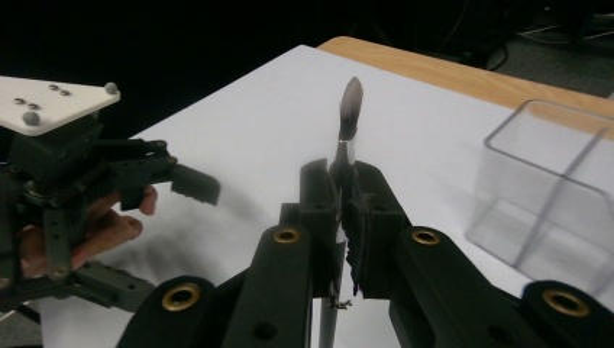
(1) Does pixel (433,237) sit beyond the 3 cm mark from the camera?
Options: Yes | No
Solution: Yes
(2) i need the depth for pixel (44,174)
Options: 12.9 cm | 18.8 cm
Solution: 18.8 cm
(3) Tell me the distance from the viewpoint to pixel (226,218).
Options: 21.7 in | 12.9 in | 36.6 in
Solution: 12.9 in
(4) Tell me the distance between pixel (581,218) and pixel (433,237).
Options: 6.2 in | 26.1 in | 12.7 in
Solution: 6.2 in
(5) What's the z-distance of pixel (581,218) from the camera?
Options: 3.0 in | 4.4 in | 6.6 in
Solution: 6.6 in
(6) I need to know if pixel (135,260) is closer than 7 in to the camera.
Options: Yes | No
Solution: No
